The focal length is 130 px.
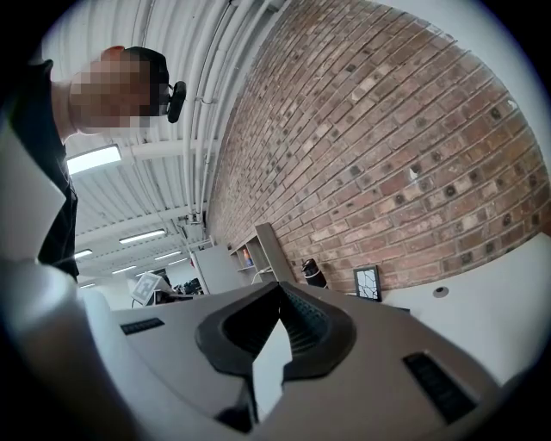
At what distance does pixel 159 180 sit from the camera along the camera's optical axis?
1.78m

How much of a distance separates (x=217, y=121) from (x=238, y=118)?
307mm

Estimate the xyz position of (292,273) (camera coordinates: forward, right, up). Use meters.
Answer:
(0.896, 0.099, -0.396)

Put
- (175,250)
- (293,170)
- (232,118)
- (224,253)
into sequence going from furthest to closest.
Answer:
(175,250) → (224,253) → (232,118) → (293,170)

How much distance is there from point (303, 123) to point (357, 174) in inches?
14.47

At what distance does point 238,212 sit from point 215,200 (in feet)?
3.25

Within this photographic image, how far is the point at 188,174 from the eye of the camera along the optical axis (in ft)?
5.12

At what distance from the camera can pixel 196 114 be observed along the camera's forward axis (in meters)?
1.11

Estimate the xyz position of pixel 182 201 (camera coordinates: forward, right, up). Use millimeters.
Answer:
(2626, -2220, 406)

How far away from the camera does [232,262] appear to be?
1.85 meters

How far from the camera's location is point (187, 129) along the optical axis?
1.00m

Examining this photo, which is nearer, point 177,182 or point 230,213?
point 230,213

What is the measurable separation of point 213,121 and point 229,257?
1.81m

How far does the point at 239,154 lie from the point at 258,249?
880 mm

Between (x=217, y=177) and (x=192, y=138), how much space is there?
65.6cm

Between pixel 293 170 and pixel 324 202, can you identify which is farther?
pixel 293 170

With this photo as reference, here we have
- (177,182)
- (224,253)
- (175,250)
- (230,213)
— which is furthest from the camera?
(175,250)

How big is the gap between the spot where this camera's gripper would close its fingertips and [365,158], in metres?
0.52

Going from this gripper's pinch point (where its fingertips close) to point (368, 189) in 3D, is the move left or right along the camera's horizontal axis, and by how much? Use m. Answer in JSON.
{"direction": "right", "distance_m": 0.344}

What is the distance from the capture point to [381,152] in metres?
0.35

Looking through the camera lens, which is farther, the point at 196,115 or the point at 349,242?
the point at 196,115

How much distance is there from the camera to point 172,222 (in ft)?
10.13

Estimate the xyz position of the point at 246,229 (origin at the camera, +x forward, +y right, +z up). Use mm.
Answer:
(1350, -335, -116)

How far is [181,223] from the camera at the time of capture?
10.488 ft

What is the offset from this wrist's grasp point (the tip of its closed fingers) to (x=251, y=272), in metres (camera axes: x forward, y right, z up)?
(1.262, -0.288, -0.546)

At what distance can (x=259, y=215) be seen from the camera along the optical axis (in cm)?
107.3

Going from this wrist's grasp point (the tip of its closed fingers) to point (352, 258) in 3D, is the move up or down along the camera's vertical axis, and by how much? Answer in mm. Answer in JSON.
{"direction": "down", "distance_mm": 130}
